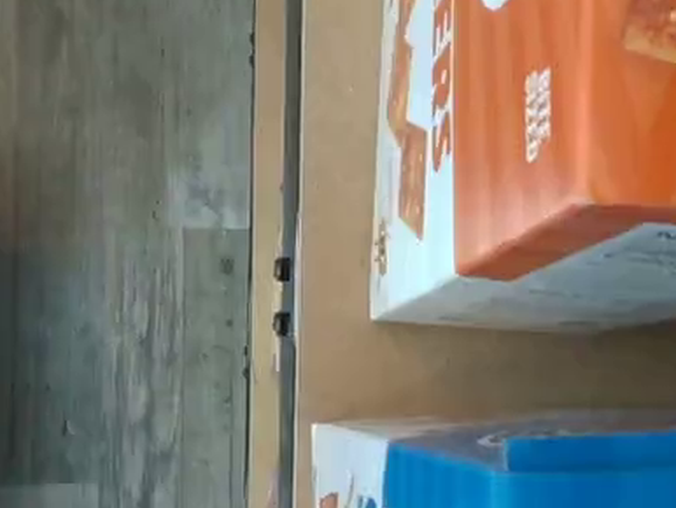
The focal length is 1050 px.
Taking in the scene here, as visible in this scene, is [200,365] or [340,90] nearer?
[340,90]

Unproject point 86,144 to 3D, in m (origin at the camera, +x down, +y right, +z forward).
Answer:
(-0.105, -0.243, 1.067)

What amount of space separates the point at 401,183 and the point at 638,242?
131mm

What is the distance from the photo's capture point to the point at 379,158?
1.096ft

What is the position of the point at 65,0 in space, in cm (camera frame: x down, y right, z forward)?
(-24.5, -26.3, 108.4)

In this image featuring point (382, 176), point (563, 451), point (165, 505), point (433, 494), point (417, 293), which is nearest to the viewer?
point (563, 451)

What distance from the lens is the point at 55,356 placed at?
1.035 m

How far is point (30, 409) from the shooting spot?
1.025 meters

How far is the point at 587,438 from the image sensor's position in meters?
0.130

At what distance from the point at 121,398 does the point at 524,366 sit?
0.750 m

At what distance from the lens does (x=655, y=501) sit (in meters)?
0.127

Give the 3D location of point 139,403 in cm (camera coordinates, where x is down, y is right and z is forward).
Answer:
(14.5, -19.2, 103.7)

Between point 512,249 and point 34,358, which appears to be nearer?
point 512,249

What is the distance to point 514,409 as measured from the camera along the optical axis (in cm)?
34.3

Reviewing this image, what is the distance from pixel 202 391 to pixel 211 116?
0.274 m

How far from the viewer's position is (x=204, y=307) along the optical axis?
3.468ft

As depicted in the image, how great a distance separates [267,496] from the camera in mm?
974

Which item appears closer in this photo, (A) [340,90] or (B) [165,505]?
(A) [340,90]

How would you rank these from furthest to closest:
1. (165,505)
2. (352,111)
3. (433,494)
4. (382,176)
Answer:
(165,505)
(352,111)
(382,176)
(433,494)

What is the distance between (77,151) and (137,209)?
0.078 metres

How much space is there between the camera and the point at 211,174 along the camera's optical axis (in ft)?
3.530

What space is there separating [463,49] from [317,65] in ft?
0.483

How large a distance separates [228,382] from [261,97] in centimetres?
27.9
